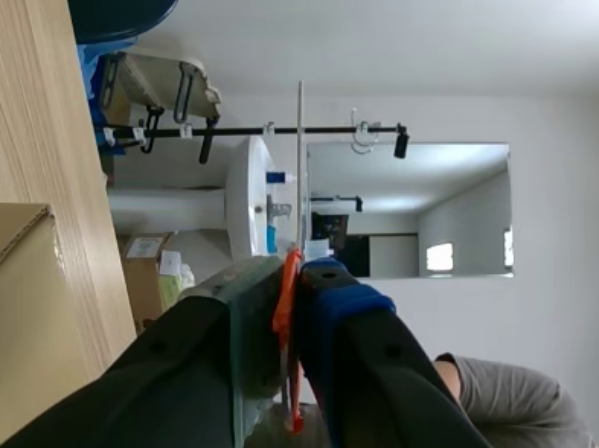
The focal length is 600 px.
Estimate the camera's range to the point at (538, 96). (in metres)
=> ~2.47 m
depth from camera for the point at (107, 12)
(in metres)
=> ~0.51 m
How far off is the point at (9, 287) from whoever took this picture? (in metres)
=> ~0.15 m
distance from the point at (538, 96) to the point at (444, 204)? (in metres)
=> ~0.72 m
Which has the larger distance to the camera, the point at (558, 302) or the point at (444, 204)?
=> the point at (444, 204)
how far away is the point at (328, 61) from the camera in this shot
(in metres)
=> ~2.20 m
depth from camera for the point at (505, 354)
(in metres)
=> ~2.41 m
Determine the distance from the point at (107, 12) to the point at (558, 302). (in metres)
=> ~2.32 m
